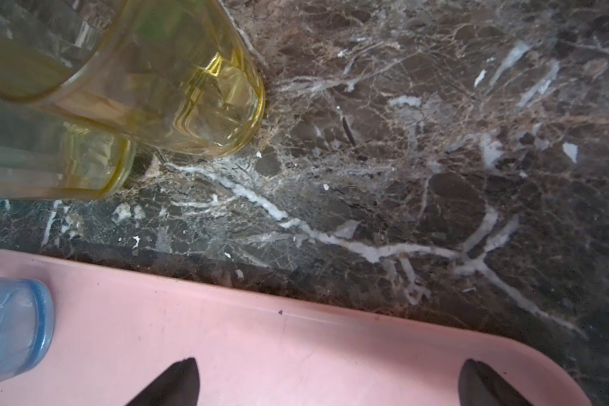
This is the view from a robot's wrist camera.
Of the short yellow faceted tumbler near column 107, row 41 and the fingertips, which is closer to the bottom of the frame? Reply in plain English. The fingertips are closer to the bottom edge than the short yellow faceted tumbler near column 107, row 41.
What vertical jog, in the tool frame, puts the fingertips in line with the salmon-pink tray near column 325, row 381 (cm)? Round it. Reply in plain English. For the arm to point straight at the salmon-pink tray near column 325, row 381, its up/down shift in the gripper's own frame is 4 cm down.
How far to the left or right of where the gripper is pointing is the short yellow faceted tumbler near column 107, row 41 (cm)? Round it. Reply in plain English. I need to move sideways to line up with the short yellow faceted tumbler near column 107, row 41, and the move is 6 cm left.
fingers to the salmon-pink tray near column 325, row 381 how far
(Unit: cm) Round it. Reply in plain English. From the fingertips, the distance to the salmon-pink tray near column 325, row 381 comes to 5 cm.
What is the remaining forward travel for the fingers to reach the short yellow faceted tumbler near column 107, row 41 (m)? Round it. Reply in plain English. The gripper's remaining advance to be level with the short yellow faceted tumbler near column 107, row 41 is 0.04 m.
